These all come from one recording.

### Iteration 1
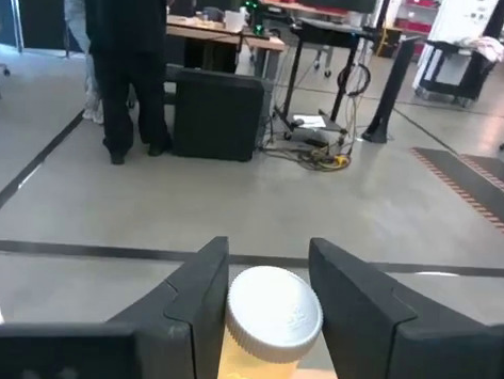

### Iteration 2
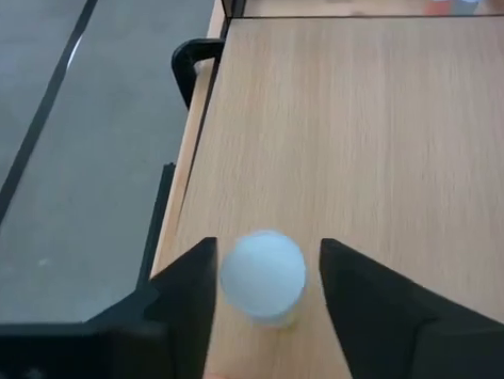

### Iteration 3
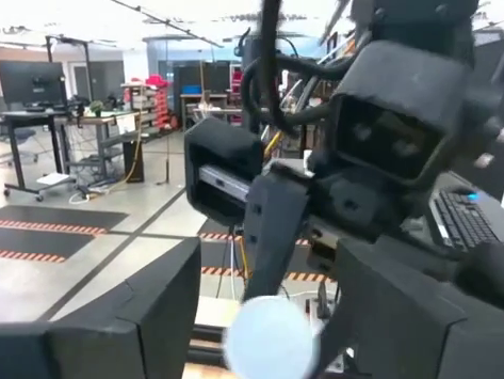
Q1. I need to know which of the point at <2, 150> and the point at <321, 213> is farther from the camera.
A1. That's the point at <2, 150>.

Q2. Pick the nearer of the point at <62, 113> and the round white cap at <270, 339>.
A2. The round white cap at <270, 339> is the nearer one.

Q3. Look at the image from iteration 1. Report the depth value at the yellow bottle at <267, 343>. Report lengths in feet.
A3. Roughly 0.3 feet from the viewpoint.

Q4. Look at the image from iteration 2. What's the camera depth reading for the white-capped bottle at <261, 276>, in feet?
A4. Around 0.3 feet.

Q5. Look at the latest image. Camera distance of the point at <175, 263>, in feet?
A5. About 0.3 feet.

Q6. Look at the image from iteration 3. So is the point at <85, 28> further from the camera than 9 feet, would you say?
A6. yes

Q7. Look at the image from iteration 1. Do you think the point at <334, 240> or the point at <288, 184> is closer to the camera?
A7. The point at <334, 240>, I think.

